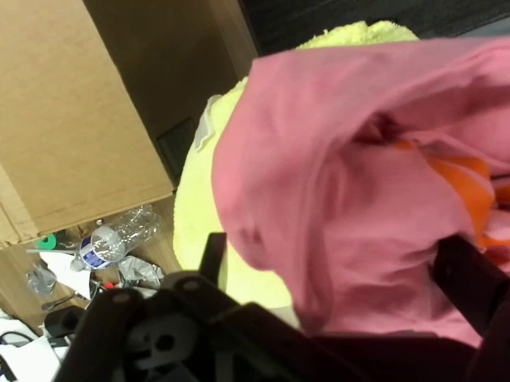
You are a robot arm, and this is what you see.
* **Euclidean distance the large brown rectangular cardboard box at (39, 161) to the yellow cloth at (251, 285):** 23 centimeters
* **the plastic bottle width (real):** 6 centimeters
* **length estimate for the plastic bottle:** 15 centimeters
